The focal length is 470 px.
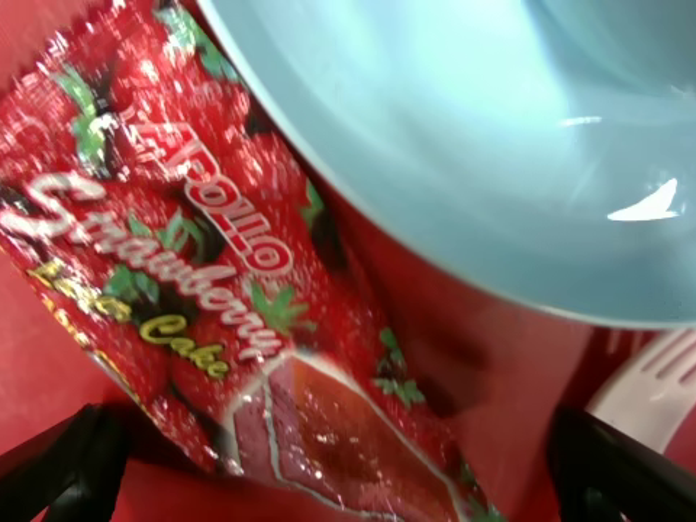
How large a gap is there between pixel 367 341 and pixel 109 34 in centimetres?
6.8

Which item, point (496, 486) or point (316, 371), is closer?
point (316, 371)

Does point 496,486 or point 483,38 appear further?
point 496,486

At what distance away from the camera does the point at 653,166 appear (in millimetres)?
98

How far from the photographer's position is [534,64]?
0.088 metres

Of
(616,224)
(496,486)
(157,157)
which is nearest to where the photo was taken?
(157,157)

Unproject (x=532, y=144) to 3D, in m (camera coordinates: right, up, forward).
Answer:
(0.036, 0.023, 0.094)

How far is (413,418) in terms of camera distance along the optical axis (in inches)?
3.63

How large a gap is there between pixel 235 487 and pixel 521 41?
11.0 cm

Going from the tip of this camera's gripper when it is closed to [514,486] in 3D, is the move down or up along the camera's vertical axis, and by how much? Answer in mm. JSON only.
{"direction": "down", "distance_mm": 23}

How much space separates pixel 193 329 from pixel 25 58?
0.180 feet

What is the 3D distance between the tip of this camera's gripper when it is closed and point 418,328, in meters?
0.028

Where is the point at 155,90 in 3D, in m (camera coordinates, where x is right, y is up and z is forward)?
(-0.031, 0.027, 0.074)

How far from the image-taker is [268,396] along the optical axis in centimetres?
9.4

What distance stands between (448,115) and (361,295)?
38mm

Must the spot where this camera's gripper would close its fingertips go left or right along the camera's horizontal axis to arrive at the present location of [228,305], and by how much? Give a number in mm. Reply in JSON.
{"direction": "left", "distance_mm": 19}

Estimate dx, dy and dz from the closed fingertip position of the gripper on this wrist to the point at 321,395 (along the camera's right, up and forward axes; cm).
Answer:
(-0.2, 0.6, 0.2)

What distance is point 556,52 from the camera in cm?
8.8

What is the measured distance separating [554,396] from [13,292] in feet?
0.391

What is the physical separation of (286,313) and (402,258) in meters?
0.026

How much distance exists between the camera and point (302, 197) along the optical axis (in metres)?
0.083

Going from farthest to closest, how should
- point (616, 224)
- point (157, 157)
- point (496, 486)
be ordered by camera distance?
1. point (496, 486)
2. point (616, 224)
3. point (157, 157)

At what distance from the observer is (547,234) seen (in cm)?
9.5

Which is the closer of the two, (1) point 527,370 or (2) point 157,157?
(2) point 157,157

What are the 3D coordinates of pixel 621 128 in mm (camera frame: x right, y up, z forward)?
(55, 27, 95)

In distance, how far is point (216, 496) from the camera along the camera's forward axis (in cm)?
10.6

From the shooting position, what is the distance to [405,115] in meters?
0.087
